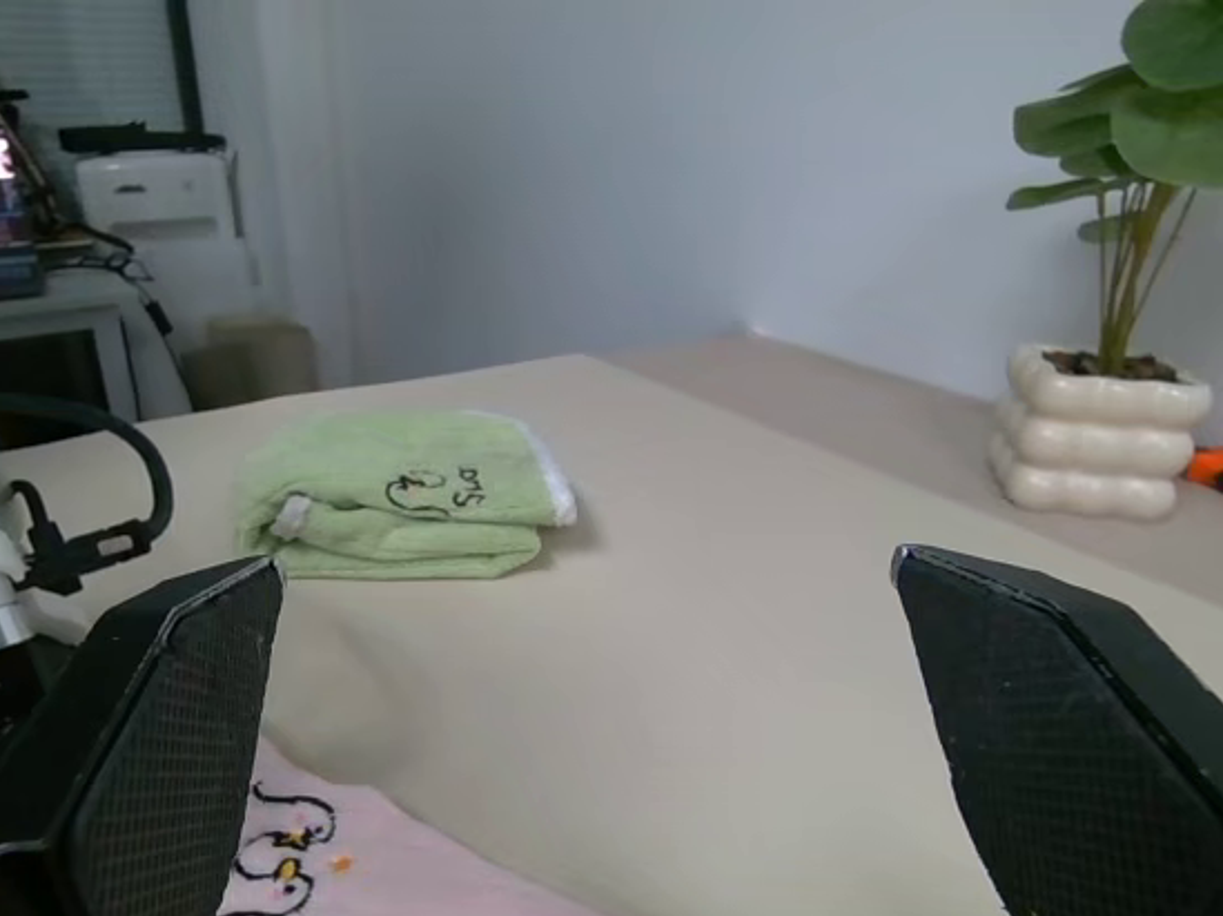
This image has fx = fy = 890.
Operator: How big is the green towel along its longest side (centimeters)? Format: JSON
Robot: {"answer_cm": 16.6}
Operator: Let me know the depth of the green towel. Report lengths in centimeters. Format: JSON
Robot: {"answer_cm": 43.5}
